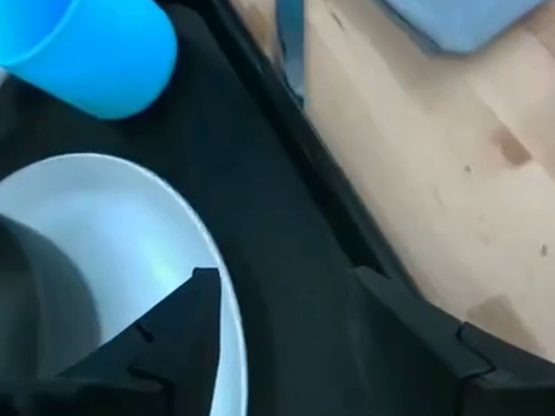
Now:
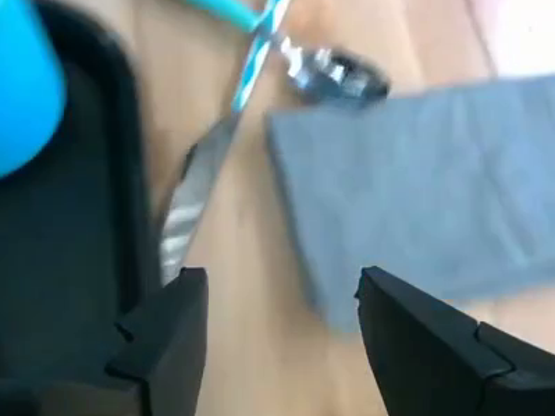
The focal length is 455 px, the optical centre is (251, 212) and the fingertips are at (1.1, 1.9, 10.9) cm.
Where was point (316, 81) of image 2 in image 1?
out of view
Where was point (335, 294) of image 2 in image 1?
[443, 23]
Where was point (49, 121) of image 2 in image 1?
[169, 47]
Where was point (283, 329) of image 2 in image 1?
[417, 85]
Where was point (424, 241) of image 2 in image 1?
out of view
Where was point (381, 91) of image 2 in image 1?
out of view
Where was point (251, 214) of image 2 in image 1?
[347, 17]
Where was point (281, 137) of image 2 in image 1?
out of view
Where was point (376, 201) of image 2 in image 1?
out of view
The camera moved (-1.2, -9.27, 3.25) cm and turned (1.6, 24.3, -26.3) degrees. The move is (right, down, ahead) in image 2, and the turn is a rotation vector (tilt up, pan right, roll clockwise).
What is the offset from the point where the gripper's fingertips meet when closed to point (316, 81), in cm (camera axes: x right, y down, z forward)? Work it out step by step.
In image 1: out of view, so can't triangulate
Estimated depth ≈ 24.7 cm
Right of the camera = (x - centre x) × depth / focal length = (316 - 251) × 24.7 / 455 = 3.5 cm
Down from the camera = (y - centre y) × depth / focal length = (81 - 212) × 24.7 / 455 = -7.1 cm
Offset = (right, down, depth) - fingertips = (3.5, -7.1, 24.7) - (1.1, 1.9, 10.9) = (2.4, -9.0, 13.8) cm
Between the fingers? no
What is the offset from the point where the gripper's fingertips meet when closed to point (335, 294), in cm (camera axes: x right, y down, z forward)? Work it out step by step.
In image 1: (443, 23)
Lens distortion: small
Without the rotation = (443, 23) rotated by (-1.6, -24.3, 26.3) degrees = (297, 108)
Disparity in y = 108 - 294 = -186 px
Pixels from centre = 108 - 212 = -104 px
Depth = (focal length × move down - pixels from centre × move ahead) / disparity = (455 × (-9.27) - (-104) × 3.25) / (-186) = (-4217.85 - (-338)) / (-186) = -3879.85 / (-186) = 20.9 cm
Right of the camera = (x - centre x) × depth / focal length = (335 - 251) × 20.9 / 455 = 3.9 cm
Down from the camera = (y - centre y) × depth / focal length = (294 - 212) × 20.9 / 455 = 3.8 cm
Offset = (right, down, depth) - fingertips = (3.9, 3.8, 20.9) - (1.1, 1.9, 10.9) = (2.8, 1.9, 10.0) cm
Between the fingers? no
